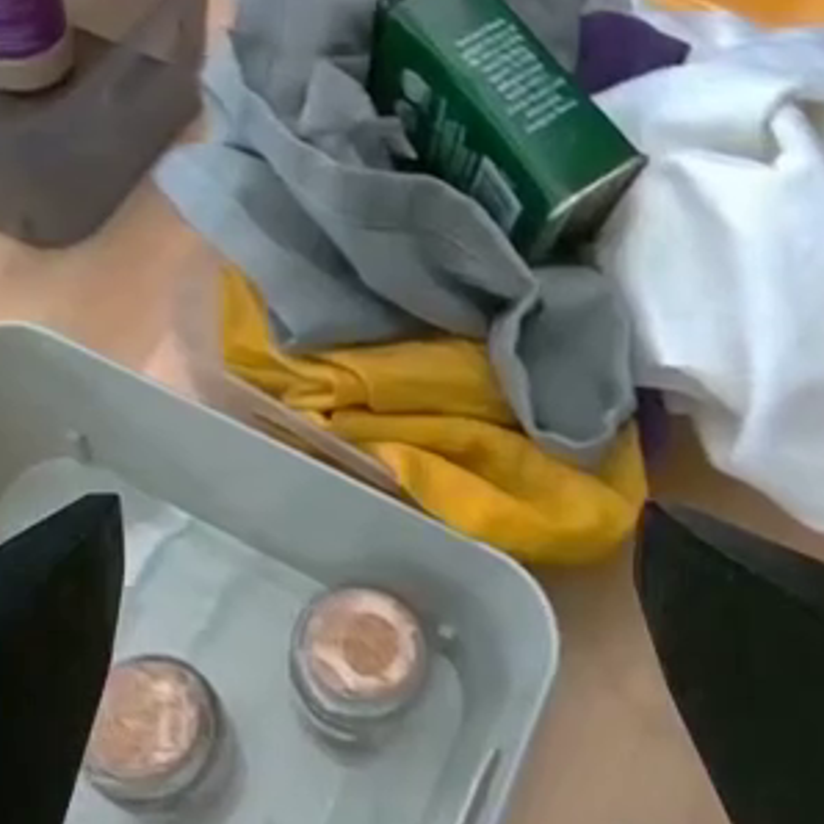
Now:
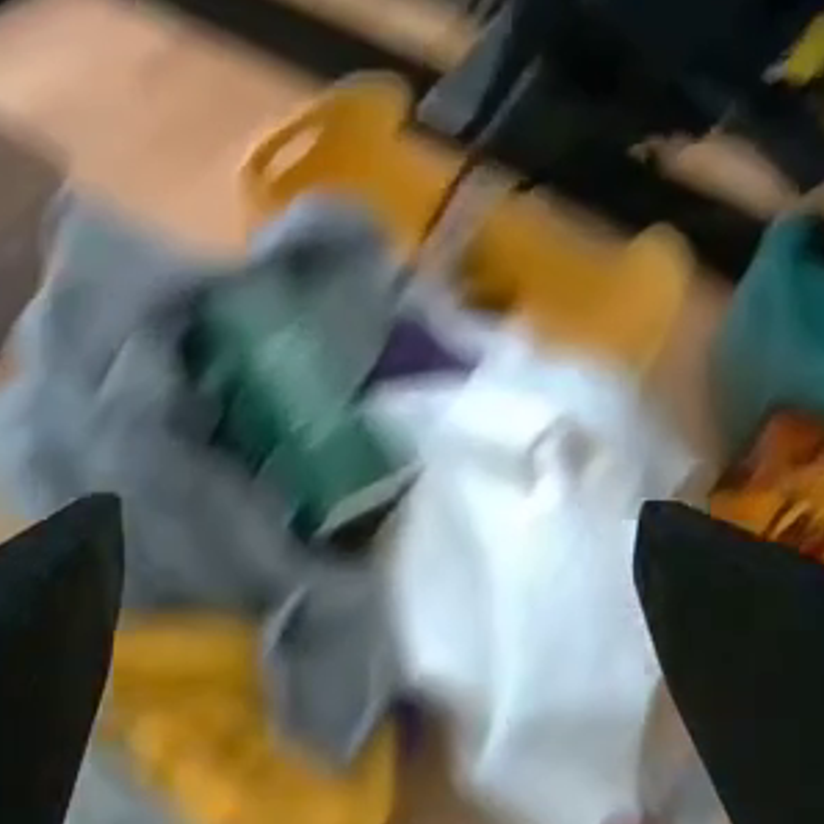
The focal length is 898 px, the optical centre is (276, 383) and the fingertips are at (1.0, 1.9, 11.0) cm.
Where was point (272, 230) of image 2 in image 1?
out of view
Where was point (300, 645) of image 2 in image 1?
[536, 348]
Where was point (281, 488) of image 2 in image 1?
[497, 196]
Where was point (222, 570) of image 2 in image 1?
[448, 282]
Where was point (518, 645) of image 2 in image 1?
[770, 325]
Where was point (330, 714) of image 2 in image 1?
[574, 411]
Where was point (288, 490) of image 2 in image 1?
[505, 197]
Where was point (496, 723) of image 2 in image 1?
[753, 405]
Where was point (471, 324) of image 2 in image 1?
[677, 7]
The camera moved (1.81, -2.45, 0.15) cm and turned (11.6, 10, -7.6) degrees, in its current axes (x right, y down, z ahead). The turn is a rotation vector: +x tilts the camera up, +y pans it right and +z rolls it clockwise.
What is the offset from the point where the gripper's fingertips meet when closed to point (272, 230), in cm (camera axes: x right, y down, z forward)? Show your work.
Match in image 1: out of view, so can't triangulate
Estimated depth ~ 32.3 cm
Right of the camera = (x - centre x) * depth / focal length = (272 - 276) * 32.3 / 898 = -0.1 cm
Down from the camera = (y - centre y) * depth / focal length = (230 - 383) * 32.3 / 898 = -5.5 cm
From the fingertips = (right, down, depth) - fingertips = (-0.1, -5.5, 32.3) - (1.0, 1.9, 11.0) = (-1.1, -7.4, 21.3) cm
Would the fingertips close on that exact spot? no
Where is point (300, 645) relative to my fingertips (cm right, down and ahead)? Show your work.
Match in image 1: (536, 348)
Lens distortion: small
Without the rotation = (536, 348) rotated by (-11.6, -10, 7.6) degrees = (366, 553)
Disparity in y = 553 - 645 = -92 px
Pixels from centre = 553 - 383 = 170 px
Depth = (focal length * move down - pixels from centre * move ahead) / disparity = (898 * (-2.45) - 170 * 0.15) / (-92) = (-2200.1 - 25.5) / (-92) = -2225.6 / (-92) = 24.2 cm
Right of the camera = (x - centre x) * depth / focal length = (300 - 276) * 24.2 / 898 = 0.6 cm
Down from the camera = (y - centre y) * depth / focal length = (645 - 383) * 24.2 / 898 = 7.1 cm
From the fingertips = (right, down, depth) - fingertips = (0.6, 7.1, 24.2) - (1.0, 1.9, 11.0) = (-0.4, 5.2, 13.2) cm
Would the fingertips close on that exact spot? no
